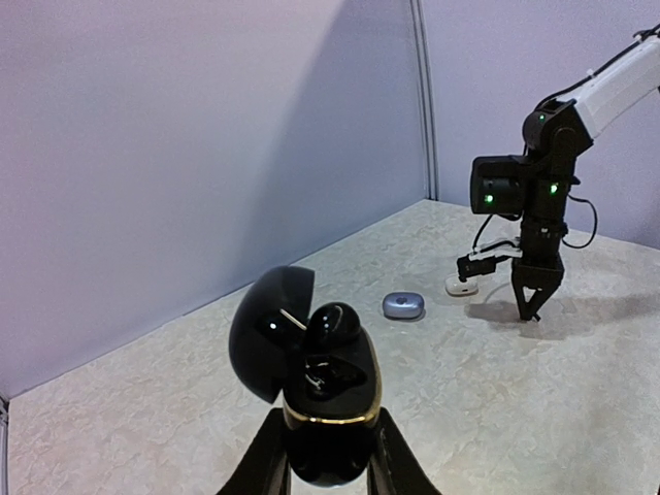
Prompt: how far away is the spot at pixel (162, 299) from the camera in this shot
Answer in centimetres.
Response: 57.5 cm

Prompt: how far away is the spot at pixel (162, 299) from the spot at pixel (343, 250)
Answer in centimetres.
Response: 38.7 cm

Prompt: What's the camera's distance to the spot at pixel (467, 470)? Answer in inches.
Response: 10.5 in

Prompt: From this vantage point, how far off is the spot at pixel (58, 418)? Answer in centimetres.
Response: 36.0 cm

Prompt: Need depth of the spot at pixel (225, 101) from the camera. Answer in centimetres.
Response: 57.6 cm

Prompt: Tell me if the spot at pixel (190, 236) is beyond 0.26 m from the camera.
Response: Yes

